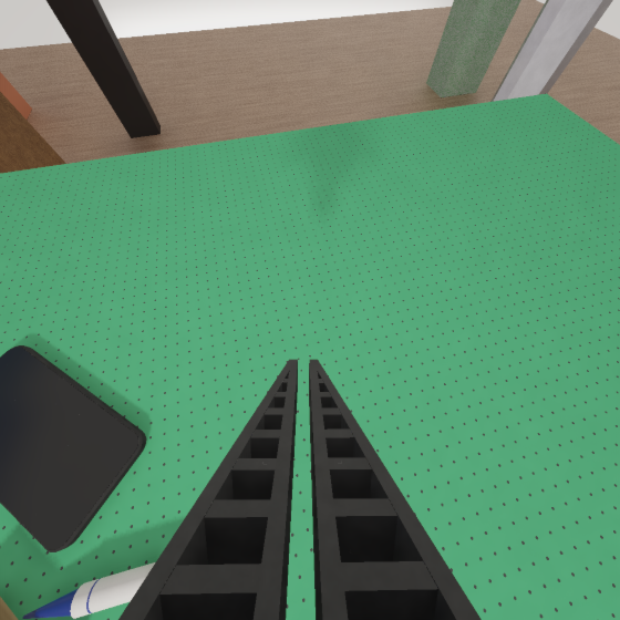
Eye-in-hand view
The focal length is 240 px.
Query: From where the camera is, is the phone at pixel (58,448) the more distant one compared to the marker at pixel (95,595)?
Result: Yes.
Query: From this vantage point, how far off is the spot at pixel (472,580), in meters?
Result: 0.152 meters, roughly.
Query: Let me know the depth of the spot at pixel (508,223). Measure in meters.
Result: Somewhere near 0.290 meters.
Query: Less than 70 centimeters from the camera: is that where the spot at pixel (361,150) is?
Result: Yes.
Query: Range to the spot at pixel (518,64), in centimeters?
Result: The camera is 86.7 centimeters from the spot at pixel (518,64).
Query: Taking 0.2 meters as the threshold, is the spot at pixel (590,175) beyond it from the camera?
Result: Yes.
